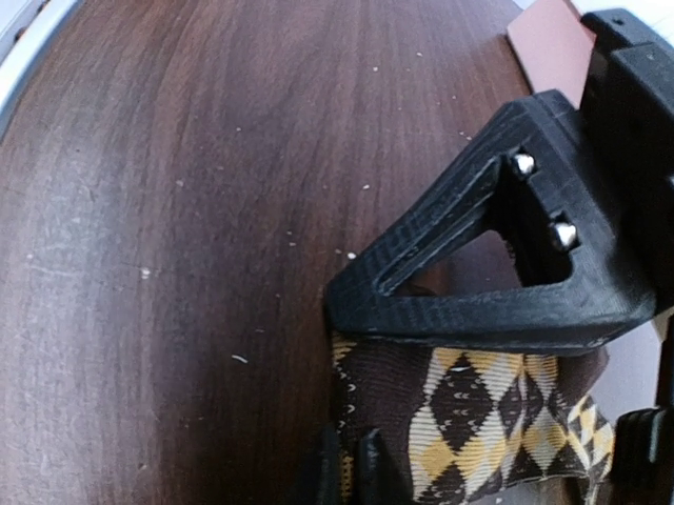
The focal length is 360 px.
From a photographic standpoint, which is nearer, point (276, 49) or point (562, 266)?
point (562, 266)

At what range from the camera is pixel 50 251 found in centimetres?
7.0

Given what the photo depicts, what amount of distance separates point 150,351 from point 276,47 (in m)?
0.122

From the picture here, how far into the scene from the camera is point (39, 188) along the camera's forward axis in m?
0.072

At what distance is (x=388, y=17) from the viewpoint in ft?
0.599

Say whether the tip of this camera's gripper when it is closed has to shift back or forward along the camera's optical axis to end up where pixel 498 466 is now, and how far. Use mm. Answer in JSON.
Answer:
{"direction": "forward", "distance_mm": 19}

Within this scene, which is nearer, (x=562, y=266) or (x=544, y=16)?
(x=562, y=266)

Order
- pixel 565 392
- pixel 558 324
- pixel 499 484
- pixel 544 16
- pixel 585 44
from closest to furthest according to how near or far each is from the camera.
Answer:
1. pixel 558 324
2. pixel 499 484
3. pixel 565 392
4. pixel 585 44
5. pixel 544 16

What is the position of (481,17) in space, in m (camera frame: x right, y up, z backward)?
(0.137, 0.229, -0.280)

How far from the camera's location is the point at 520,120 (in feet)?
0.270

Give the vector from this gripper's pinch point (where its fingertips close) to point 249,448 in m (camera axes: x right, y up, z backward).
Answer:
(-0.027, 0.001, 0.009)

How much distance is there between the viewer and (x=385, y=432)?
0.096 m

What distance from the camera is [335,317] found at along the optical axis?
94 mm

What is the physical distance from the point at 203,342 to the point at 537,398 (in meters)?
0.144

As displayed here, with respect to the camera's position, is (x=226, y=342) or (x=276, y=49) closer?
(x=226, y=342)

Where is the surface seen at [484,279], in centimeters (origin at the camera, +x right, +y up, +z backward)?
(6.4, -1.3, -15.2)

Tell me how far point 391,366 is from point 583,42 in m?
0.311

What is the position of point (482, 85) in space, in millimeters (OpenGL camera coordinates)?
(98, 114, -217)

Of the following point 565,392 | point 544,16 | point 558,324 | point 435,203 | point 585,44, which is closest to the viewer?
point 558,324

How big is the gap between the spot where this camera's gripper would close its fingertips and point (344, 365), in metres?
0.023

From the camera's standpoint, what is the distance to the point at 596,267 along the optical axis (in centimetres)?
6.3

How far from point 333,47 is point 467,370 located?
0.482ft

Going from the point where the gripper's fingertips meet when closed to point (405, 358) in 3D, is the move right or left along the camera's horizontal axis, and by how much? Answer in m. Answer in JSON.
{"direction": "right", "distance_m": 0.018}

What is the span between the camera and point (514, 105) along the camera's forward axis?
0.276 ft

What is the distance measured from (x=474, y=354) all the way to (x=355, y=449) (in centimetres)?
5.7

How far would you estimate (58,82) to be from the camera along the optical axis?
0.079 m

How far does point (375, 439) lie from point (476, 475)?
0.182 ft
